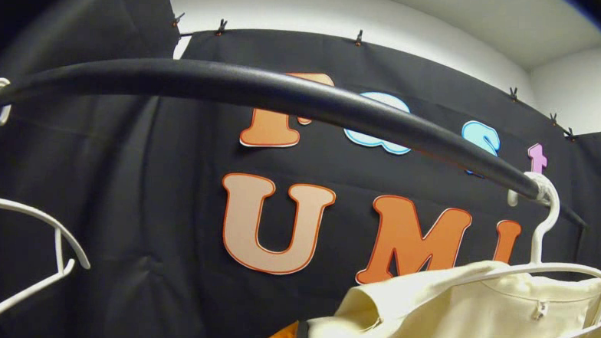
How far does the black rail @ (249, 88) lie from the point of view of this shot? In mm, please. 84 mm
How far does the camera sit from the spot at (349, 155)? In mm, please. 712 mm
How far do you reckon the black rail @ (249, 88) is from the spot at (259, 231)? In mm, please. 664 mm
I want to know how far the spot at (259, 231) is from the camera. In mm, please. 695 mm
Is the distance from the camera to the spot at (165, 53) greater than the distance to the spot at (290, 196)? Yes
